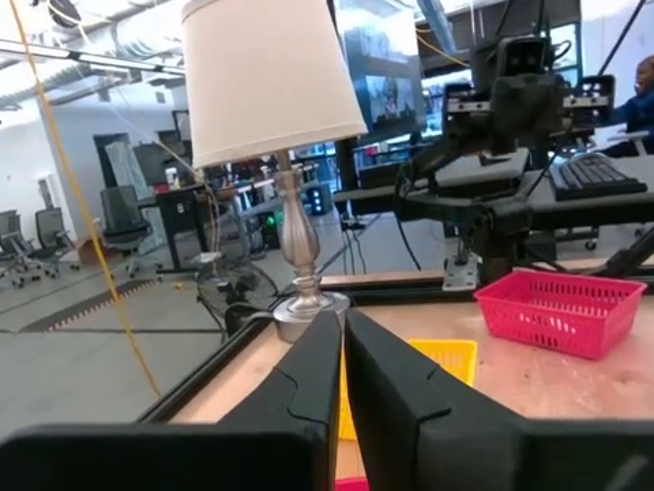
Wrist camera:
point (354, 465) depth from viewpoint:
38.5 centimeters
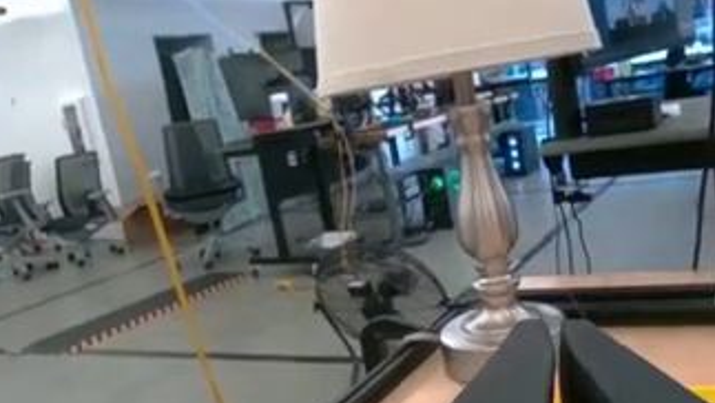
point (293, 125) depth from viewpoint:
437.4 centimeters
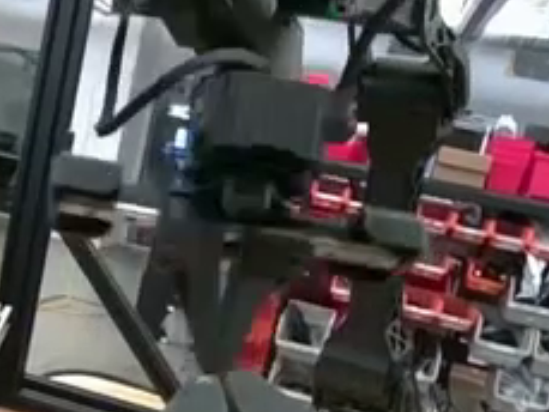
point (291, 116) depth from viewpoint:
35.9 centimeters
